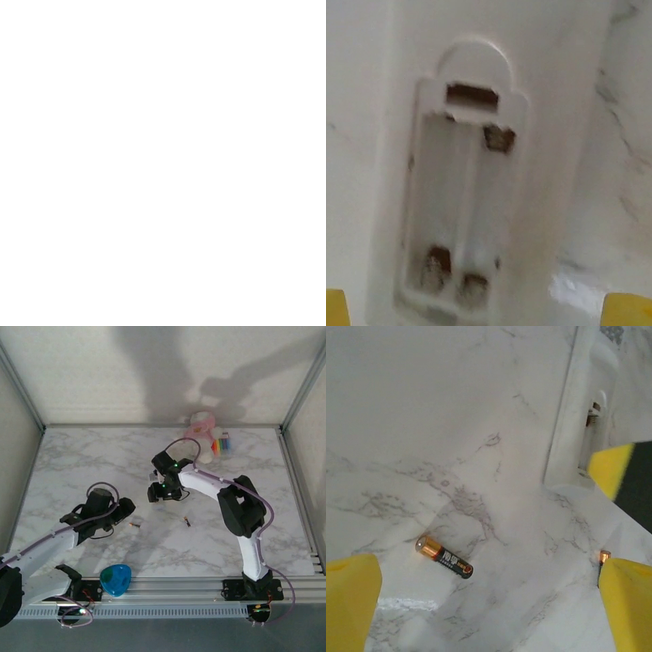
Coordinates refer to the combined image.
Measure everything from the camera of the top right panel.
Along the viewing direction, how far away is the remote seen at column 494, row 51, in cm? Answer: Roughly 8.5 centimetres
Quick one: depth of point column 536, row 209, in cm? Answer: Roughly 9.3 centimetres
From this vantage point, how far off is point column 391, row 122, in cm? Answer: Roughly 9.5 centimetres
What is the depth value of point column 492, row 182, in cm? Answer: Roughly 9.7 centimetres
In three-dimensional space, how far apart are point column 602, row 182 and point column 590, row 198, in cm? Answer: Roughly 0.5 centimetres
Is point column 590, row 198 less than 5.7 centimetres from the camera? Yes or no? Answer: No
